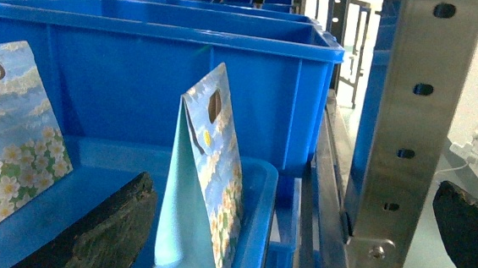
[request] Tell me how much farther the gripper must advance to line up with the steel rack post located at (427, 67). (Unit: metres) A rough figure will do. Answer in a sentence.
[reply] Along the tool axis, the steel rack post located at (427, 67) sits beyond the tool tip by 0.12 m.
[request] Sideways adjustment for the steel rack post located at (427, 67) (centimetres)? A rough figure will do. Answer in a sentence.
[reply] Taken left-right from the claw, the steel rack post located at (427, 67) is located 9 cm right.
